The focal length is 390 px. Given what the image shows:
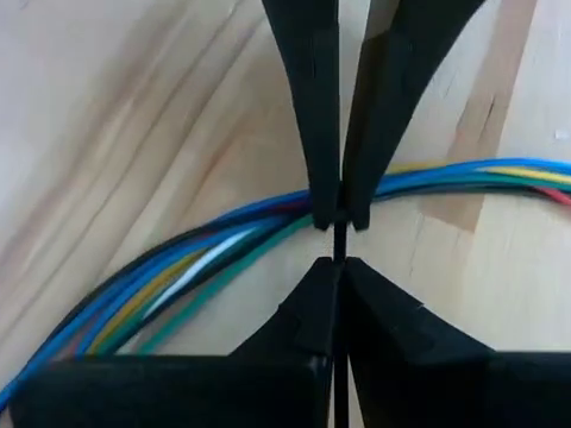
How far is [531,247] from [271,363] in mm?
119

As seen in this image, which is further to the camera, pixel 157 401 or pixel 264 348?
pixel 264 348

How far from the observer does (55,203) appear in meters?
0.137

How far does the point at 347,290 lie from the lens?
0.090 meters

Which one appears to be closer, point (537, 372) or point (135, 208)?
point (537, 372)

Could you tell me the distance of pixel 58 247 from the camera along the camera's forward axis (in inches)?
5.23

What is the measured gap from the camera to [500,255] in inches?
4.77

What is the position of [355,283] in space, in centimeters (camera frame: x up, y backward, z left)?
(-1.6, -8.7, -1.6)

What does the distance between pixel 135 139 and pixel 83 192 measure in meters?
0.025

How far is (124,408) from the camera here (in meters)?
0.037

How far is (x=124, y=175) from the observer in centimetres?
13.9

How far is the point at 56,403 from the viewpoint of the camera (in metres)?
0.037

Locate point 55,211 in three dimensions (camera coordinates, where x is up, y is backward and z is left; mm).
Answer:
(1, -136, 78)

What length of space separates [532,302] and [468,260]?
0.93 inches

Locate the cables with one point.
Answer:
(207,255)

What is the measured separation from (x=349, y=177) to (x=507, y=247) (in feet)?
0.201

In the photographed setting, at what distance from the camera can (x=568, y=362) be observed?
34 millimetres

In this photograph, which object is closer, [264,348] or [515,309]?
[264,348]
